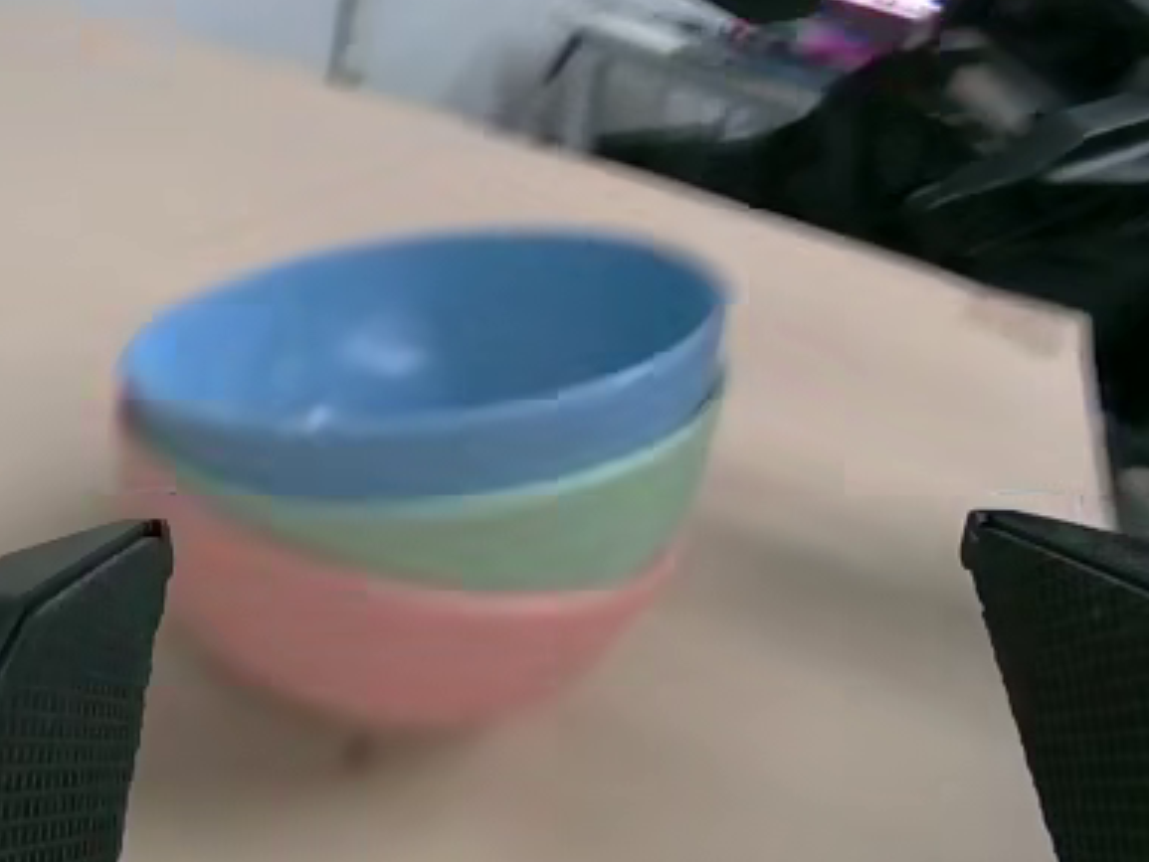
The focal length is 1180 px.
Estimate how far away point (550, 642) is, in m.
0.237
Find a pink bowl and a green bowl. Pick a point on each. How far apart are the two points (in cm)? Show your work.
Pink bowl: at (377, 624), depth ≈ 22.5 cm
Green bowl: at (523, 517), depth ≈ 22.0 cm
Gap across the image ≈ 3.5 cm
Depth gap = 22.5 - 22.0 = 0.5 cm
Straight-line distance = √(gap across the image² + depth gap²) = √(3.5² + 0.5²) = 3.5 cm
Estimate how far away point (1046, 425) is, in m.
0.571
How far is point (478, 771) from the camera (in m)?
0.269
